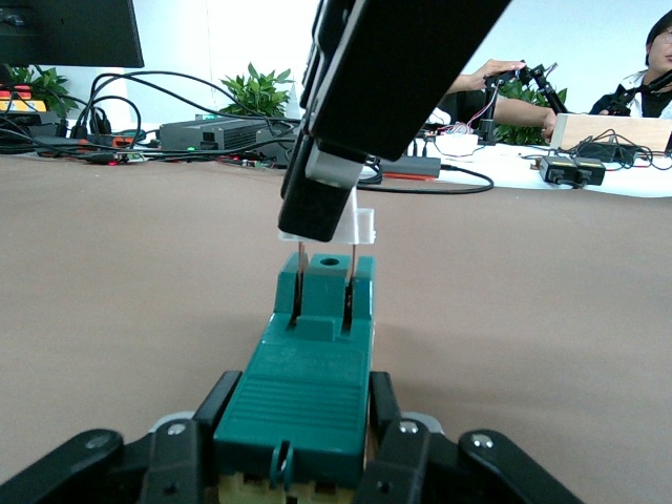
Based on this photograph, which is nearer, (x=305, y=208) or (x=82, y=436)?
(x=82, y=436)

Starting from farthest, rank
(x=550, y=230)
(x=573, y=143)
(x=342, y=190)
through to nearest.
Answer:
(x=573, y=143) > (x=550, y=230) > (x=342, y=190)

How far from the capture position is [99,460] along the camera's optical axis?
0.10 metres

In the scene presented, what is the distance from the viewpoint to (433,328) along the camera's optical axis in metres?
0.23

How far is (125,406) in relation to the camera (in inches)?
6.50

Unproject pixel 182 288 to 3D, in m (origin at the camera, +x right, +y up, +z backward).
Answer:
(-0.102, -0.020, -0.263)

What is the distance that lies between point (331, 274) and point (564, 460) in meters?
0.11

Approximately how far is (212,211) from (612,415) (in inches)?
14.56

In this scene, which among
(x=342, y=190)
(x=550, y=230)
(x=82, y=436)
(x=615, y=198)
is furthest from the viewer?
(x=615, y=198)

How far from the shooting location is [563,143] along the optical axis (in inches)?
42.54

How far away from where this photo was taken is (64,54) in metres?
0.75

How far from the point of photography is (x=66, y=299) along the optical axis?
0.797ft

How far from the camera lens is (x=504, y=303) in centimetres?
26.1

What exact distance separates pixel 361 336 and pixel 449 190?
1.358 feet

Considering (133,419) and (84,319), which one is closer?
(133,419)

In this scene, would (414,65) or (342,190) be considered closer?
(414,65)

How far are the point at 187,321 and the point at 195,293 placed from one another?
33mm

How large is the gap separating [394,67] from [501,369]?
15.2 cm

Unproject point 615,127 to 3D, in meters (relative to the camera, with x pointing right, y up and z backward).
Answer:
(0.713, 0.332, -1.038)

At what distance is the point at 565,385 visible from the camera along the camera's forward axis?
0.19 m

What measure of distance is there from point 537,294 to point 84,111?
31.51 inches

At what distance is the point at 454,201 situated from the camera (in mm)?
499

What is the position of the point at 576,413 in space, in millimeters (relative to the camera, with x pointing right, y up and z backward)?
(102, -67, -172)
